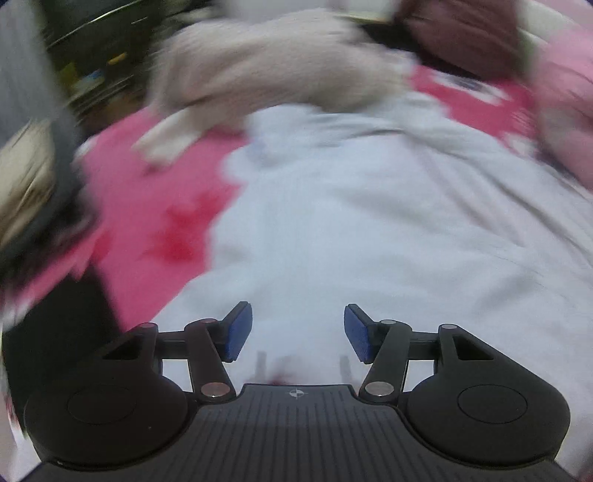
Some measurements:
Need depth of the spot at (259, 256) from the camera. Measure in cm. 26.1 cm
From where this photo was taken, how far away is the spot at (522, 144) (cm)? 39.7 cm
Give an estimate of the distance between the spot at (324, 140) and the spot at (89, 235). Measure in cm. 37.6 cm
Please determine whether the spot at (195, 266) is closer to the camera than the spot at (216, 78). Yes
